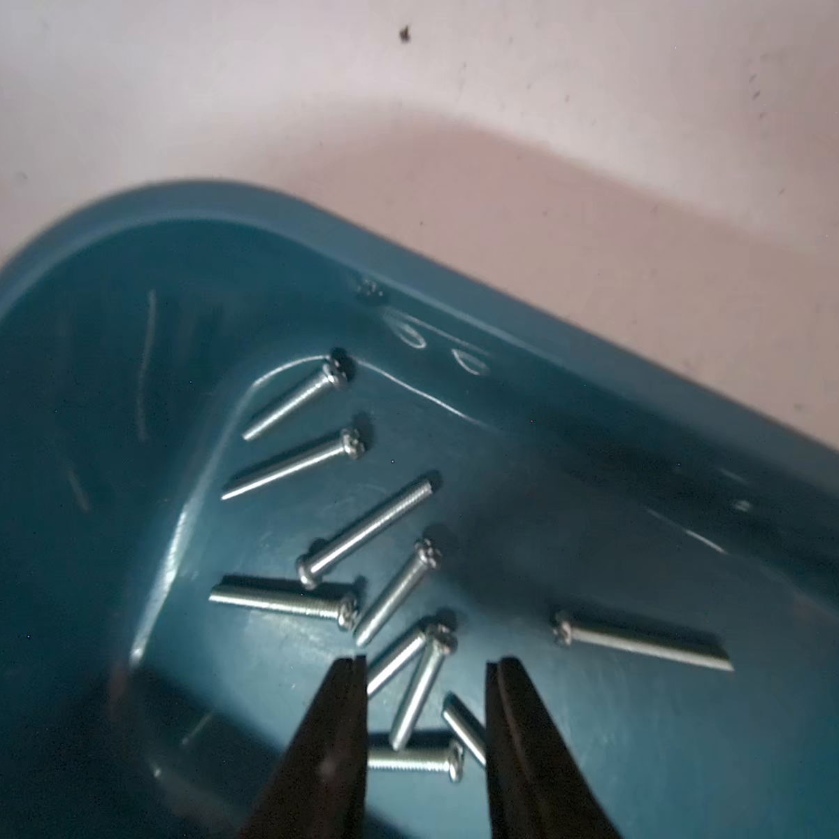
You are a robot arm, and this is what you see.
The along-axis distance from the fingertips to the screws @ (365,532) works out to 3.8 cm.
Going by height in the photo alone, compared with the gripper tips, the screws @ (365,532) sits higher.
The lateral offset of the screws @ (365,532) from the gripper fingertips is 2.0 cm left.
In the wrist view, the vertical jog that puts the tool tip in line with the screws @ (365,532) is 0.5 cm up.
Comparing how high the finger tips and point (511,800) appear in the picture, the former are higher.
